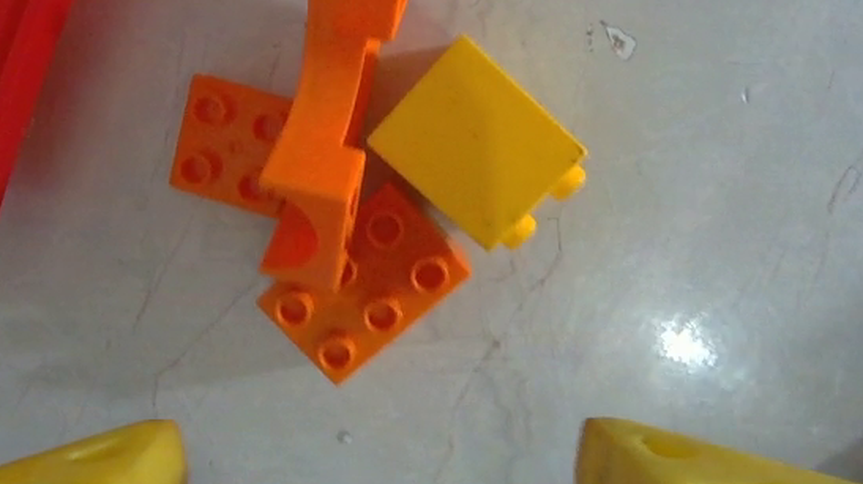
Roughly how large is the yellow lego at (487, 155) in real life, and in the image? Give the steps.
Actual span: about 3.8 cm
Edges: (413, 86), (538, 202)
Span in pixels = sqrt((538 - 413)^2 + (202 - 86)^2) = 171 px
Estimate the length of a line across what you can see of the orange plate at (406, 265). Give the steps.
Actual span: about 4.9 cm
Edges: (297, 346), (434, 224)
Span in pixels = sqrt((434 - 297)^2 + (346 - 224)^2) = 183 px
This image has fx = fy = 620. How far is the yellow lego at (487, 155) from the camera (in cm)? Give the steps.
Distance = focal length * actual span / span in pixels = 620 * 3.8 / 171 = 13.8 cm
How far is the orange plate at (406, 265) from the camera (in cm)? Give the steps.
Distance = focal length * actual span / span in pixels = 620 * 4.9 / 183 = 16.6 cm
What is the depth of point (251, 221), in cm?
17.7
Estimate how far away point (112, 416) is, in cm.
19.4
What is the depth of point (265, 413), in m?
0.189
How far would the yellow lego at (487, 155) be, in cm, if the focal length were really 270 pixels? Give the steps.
Distance = focal length * actual span / span in pixels = 270 * 3.8 / 171 = 6.0 cm
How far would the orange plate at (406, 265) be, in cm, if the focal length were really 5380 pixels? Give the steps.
Distance = focal length * actual span / span in pixels = 5380 * 4.9 / 183 = 144.1 cm
